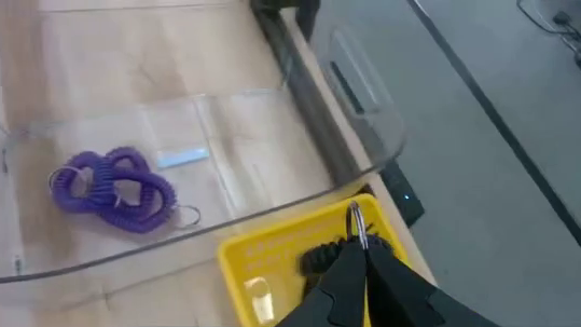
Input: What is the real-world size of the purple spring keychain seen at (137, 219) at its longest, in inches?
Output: about 3.3 inches
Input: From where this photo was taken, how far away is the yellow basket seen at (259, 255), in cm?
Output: about 22.5 centimetres
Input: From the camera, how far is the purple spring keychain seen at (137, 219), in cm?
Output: about 24.1 centimetres
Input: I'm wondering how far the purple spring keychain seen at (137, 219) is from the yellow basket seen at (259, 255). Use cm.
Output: about 9.2 centimetres
